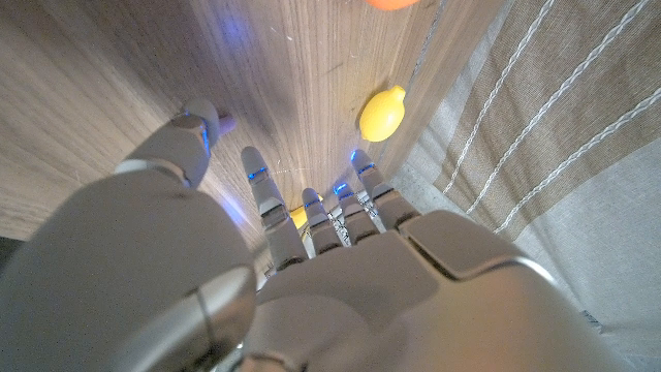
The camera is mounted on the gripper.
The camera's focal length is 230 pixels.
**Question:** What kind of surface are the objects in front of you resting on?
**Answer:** A wood-grain surface

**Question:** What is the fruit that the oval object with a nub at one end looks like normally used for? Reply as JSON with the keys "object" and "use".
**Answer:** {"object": "lemon", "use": "flavouring food and drinks"}

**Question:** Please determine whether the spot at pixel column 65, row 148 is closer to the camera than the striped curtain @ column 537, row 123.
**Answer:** yes

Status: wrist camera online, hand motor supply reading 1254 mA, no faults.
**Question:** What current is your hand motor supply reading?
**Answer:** 1254 mA

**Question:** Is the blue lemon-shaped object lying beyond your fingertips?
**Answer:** It's there, but not blue; it's yellow.

